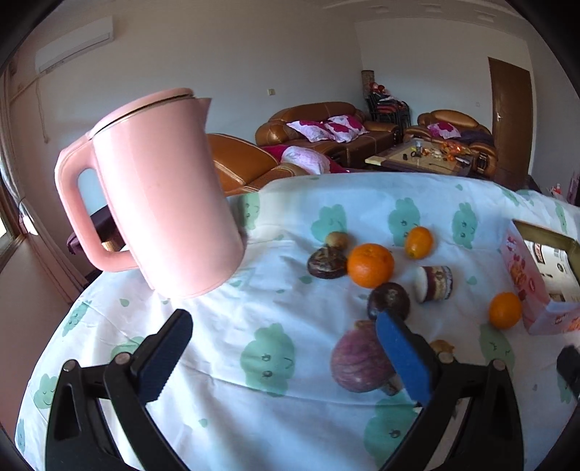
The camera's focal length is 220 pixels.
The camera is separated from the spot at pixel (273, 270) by 24.6 cm.
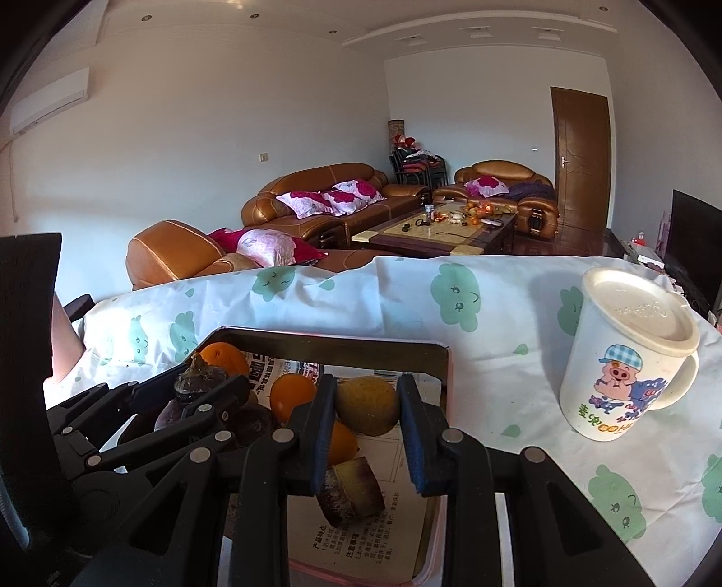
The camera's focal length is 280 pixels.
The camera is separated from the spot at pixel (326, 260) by 150.6 cm.
